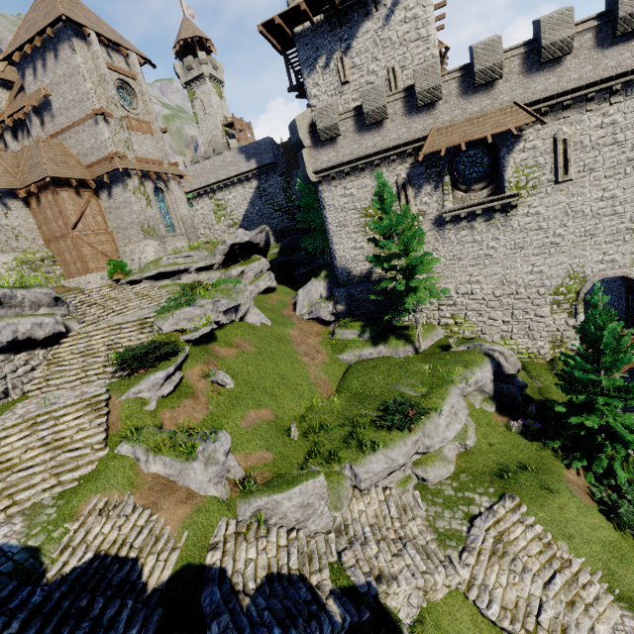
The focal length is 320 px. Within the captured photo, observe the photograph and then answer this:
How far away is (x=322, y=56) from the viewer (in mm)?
24156

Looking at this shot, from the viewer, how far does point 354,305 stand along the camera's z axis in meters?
23.1

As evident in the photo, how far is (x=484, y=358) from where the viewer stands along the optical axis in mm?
17141

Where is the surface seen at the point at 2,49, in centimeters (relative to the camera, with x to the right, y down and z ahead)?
(-7286, -6208, 7344)

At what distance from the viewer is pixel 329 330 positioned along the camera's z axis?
23.0 meters

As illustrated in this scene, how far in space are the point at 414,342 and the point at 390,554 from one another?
1205 cm

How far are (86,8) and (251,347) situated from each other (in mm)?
28502

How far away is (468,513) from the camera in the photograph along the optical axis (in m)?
12.4

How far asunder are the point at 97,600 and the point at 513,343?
22718 mm

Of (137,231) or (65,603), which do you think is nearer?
(65,603)

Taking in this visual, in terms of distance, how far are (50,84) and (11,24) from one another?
94.9m

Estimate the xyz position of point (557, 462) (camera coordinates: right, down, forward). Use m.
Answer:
(10.56, 6.38, 13.94)

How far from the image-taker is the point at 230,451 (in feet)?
40.9

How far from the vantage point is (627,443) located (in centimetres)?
1247

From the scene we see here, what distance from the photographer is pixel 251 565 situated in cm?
910

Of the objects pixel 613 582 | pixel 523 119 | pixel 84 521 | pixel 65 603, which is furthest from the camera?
pixel 523 119

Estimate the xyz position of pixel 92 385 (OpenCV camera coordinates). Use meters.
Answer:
(-9.51, 2.92, 13.43)

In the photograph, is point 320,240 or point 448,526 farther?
point 320,240

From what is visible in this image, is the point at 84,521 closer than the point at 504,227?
Yes

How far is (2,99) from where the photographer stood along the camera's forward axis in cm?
2417

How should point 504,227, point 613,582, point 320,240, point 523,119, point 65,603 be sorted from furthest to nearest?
1. point 320,240
2. point 504,227
3. point 523,119
4. point 613,582
5. point 65,603

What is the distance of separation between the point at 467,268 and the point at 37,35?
32098mm

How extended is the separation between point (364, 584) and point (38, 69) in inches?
1385
